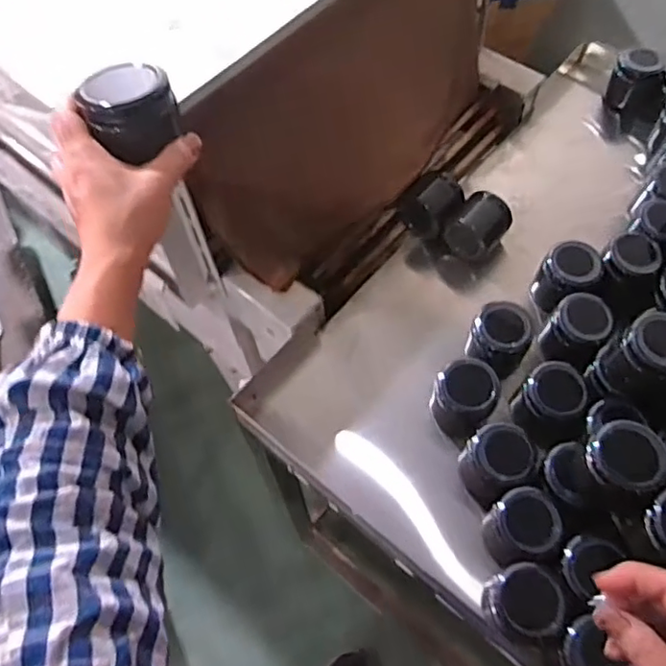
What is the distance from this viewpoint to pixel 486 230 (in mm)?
740

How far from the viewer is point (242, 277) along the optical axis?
731mm

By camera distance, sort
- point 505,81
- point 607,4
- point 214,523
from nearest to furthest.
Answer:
1. point 505,81
2. point 214,523
3. point 607,4

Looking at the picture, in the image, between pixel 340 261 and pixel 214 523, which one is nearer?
pixel 340 261

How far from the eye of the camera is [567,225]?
882 millimetres

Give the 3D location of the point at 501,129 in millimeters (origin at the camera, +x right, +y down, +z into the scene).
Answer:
(259, -314, 913)

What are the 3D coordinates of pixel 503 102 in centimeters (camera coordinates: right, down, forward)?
(26.1, -35.3, 90.7)

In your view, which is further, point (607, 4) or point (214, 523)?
point (607, 4)

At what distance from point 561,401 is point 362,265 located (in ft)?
1.002

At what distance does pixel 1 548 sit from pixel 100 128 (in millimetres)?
279

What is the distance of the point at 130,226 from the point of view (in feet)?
1.264

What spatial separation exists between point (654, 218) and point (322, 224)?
16.87 inches

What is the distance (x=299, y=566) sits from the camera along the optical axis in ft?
4.432

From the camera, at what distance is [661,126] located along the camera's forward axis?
848mm

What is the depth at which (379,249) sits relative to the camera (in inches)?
31.78

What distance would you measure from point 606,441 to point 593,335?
15.7cm

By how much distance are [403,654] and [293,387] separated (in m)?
0.676

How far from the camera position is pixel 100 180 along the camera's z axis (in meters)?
0.392

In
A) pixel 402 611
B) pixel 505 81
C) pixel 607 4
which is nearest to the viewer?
pixel 505 81

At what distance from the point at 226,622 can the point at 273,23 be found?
1.225m

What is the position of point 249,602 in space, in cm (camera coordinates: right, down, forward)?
(-19.0, 61.5, 135.4)

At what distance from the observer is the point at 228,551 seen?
138.2 cm
